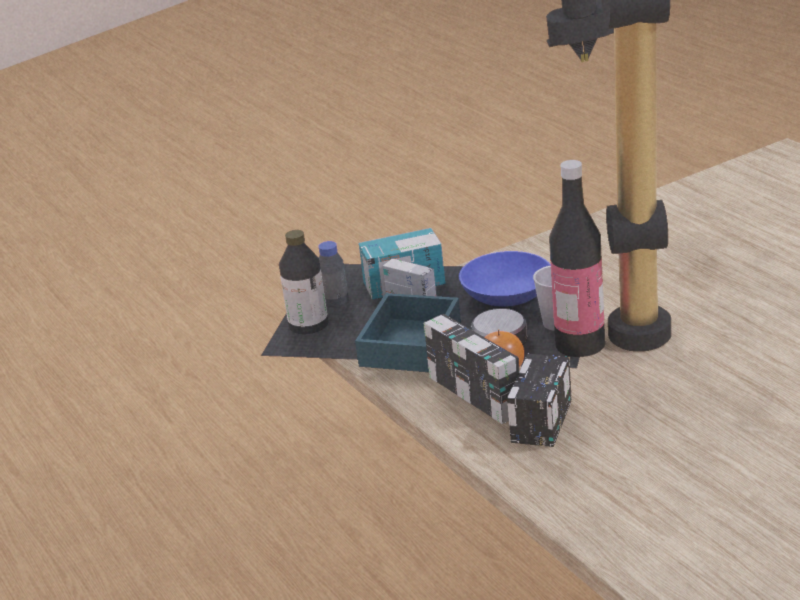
How wide does the bottle at pixel (576, 271) measure? (in centimeters) Roughly is fine. Just the number.
7
How wide is the box at pixel (408, 278), so I know how far to open the claw? (in centimeters) Roughly is fine. Just the number.
5
